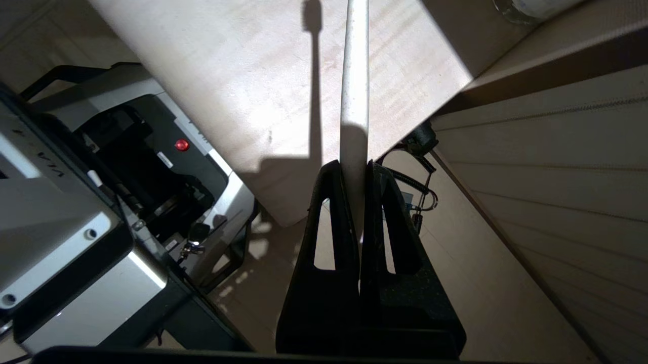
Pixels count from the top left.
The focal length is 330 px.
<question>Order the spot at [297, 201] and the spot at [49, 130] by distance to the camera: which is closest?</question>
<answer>the spot at [297, 201]</answer>
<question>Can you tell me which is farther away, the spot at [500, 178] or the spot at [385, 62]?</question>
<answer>the spot at [500, 178]</answer>
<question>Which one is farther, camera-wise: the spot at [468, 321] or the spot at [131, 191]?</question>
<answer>the spot at [468, 321]</answer>
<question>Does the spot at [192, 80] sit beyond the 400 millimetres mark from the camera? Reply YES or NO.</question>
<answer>NO</answer>
